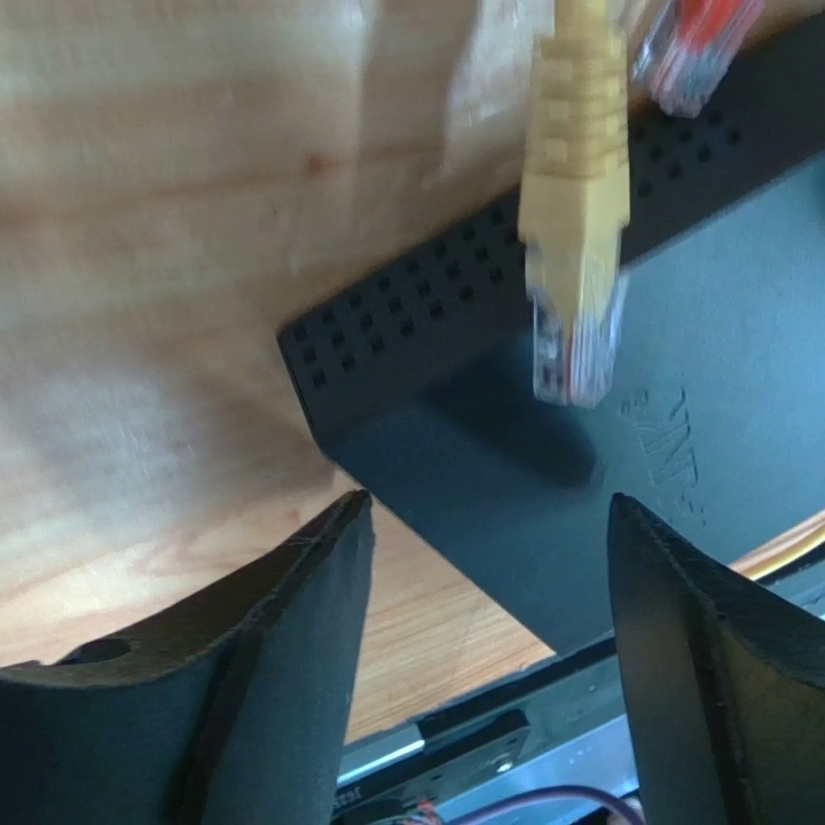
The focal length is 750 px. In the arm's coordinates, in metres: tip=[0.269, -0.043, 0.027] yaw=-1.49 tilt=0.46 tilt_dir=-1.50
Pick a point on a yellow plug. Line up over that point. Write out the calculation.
Yellow plug: pixel (576, 164)
Going straight down, the gripper lands at: (489, 514)
Offset right in the image ≈ 0.008 m
Offset up in the image ≈ 0.080 m
Image right, in the arm's axes = (cos(yaw), sin(yaw)) = (cos(-1.49), sin(-1.49)) = (0.081, -0.997)
Image up, in the arm's axes = (-sin(yaw), cos(yaw)) = (0.997, 0.081)
Move = offset right × image right + offset up × image up = 0.008 × (0.081, -0.997) + 0.080 × (0.997, 0.081) = (0.080, -0.001) m
New position = tip + move = (0.269, -0.043) + (0.080, -0.001) = (0.349, -0.044) m
Length of the move = √(0.080² + (-0.001)²) = 0.080 m
Lined up before moving (within 0.02 m)? 0.080 ≥ 0.02, so no
